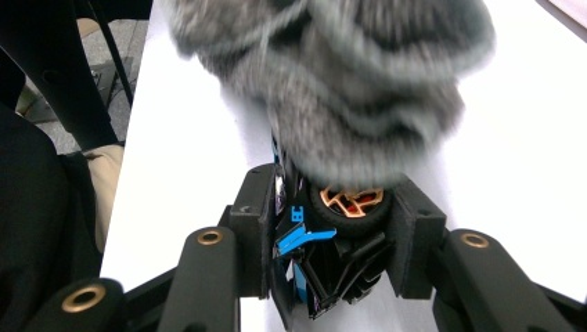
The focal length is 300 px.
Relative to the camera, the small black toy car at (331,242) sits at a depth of 8 cm.
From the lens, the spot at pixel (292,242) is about 7 cm away.
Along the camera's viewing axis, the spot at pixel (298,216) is 8 cm out.
